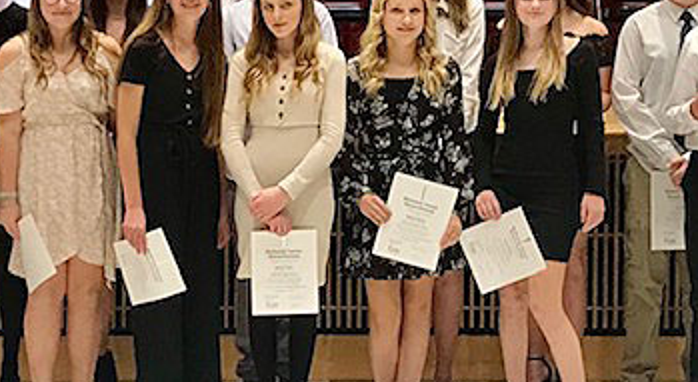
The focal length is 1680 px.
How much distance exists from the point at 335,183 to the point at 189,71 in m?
0.60

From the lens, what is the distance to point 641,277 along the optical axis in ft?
18.8

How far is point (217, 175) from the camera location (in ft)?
16.7

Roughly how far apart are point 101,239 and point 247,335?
79cm

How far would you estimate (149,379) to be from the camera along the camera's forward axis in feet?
16.6

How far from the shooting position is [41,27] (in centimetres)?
506

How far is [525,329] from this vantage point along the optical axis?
5040 mm

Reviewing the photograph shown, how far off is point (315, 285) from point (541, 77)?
0.90 m

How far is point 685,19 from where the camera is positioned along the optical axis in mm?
5531

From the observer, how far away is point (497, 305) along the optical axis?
6063 millimetres

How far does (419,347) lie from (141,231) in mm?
911

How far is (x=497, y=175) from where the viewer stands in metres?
4.99

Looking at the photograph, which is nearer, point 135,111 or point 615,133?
point 135,111

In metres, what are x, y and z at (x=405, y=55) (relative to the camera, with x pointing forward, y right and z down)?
(4.98, 0.17, -0.40)

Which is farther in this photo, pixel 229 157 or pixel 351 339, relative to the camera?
pixel 351 339

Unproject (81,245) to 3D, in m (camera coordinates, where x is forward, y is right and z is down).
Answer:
(5.10, -0.81, 0.16)

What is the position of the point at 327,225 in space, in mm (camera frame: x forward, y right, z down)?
(5014, -66, 102)

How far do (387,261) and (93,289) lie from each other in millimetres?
914

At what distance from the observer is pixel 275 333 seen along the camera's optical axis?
509 centimetres

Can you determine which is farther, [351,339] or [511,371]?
[351,339]

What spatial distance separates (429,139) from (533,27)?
450 millimetres
